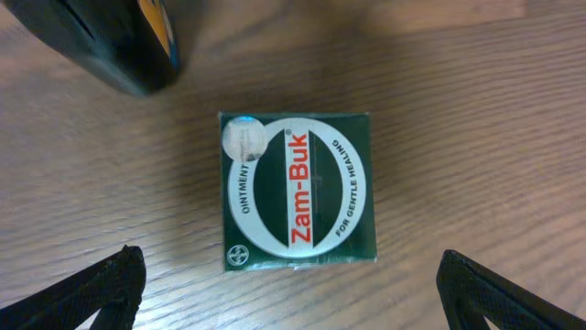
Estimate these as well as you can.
is the green ointment box at (298, 170) more than 10 cm across
Reply YES or NO. Answer: NO
hey, in this photo is the green ointment box at (298, 170) on the left or right side of the bottle? Answer: right
Which way in the image, up or down, should the robot move the green ointment box at (298, 170) to put it at the bottle? Answer: up
